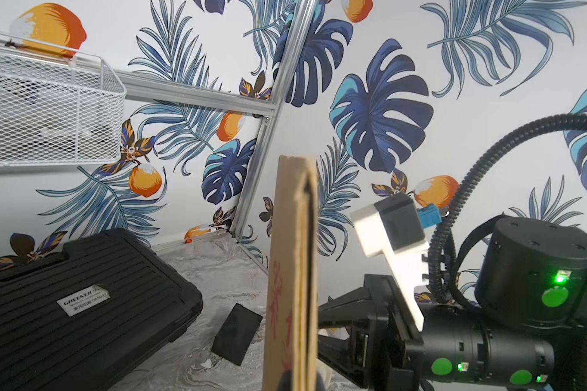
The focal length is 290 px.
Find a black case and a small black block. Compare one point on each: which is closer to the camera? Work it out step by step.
Black case: at (31, 330), depth ≈ 42.5 cm
Small black block: at (236, 334), depth ≈ 59.9 cm
Compare the depths: 42.5 < 59.9
Closer: black case
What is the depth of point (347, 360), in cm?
24.8
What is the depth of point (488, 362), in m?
0.217
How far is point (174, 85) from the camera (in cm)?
58.0
